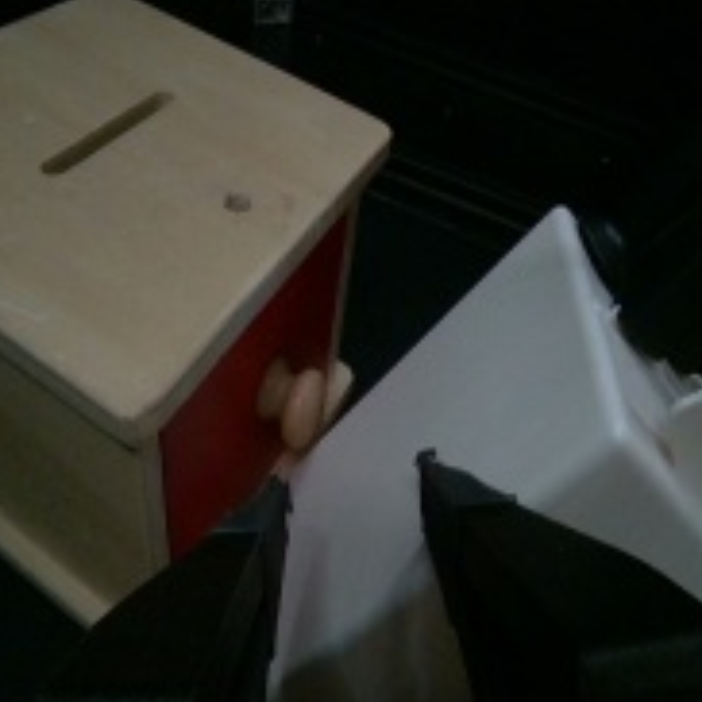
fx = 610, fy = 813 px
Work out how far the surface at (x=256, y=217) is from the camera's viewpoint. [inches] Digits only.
8.0
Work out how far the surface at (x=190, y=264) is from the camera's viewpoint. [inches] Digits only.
7.3
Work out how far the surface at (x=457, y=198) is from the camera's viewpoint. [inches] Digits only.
17.0
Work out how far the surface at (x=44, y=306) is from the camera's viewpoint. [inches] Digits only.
6.5
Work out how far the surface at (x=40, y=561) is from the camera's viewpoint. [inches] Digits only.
9.1
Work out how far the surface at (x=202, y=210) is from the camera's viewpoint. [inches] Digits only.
7.9
